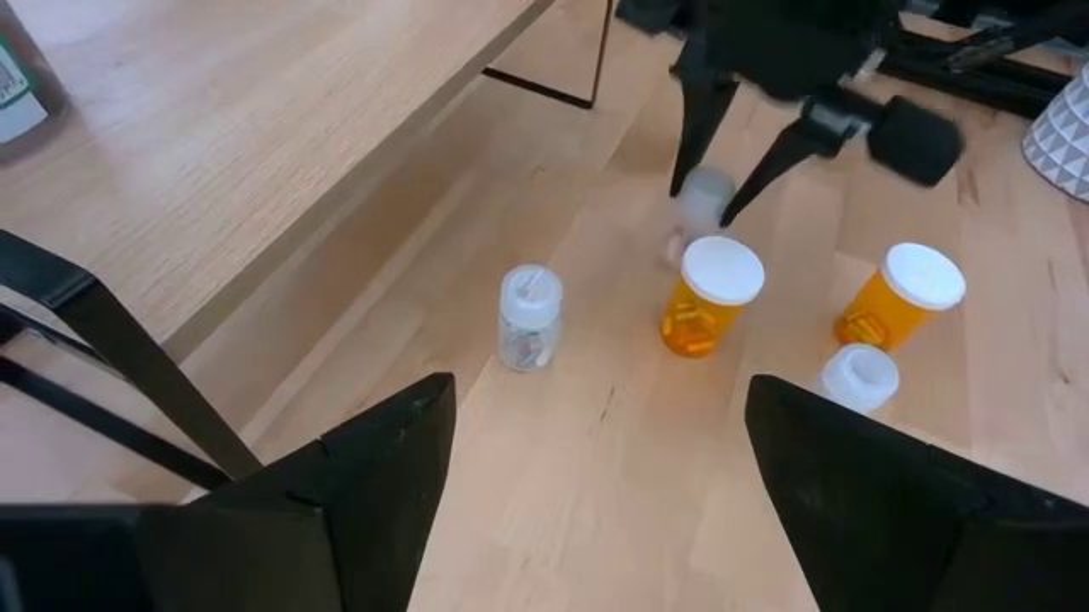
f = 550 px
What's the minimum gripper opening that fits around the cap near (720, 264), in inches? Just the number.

1.8

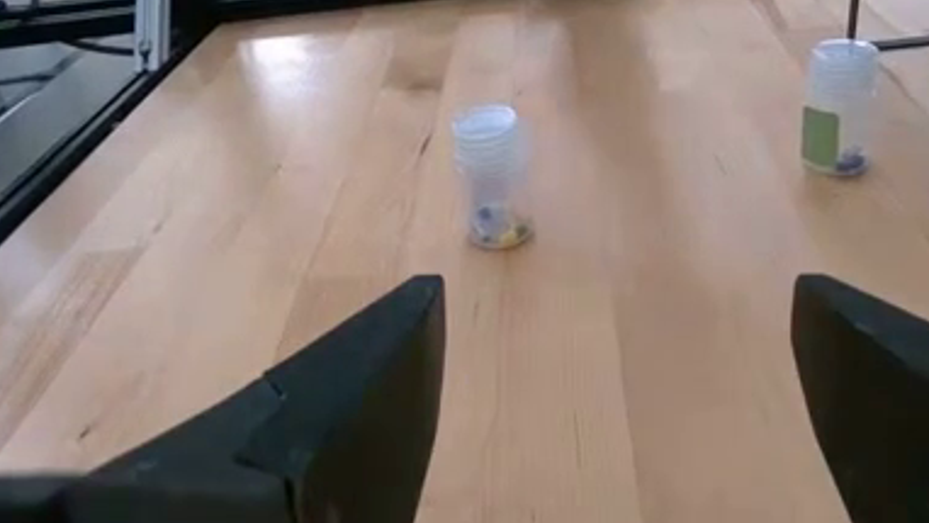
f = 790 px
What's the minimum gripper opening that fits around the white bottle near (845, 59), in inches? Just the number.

1.2

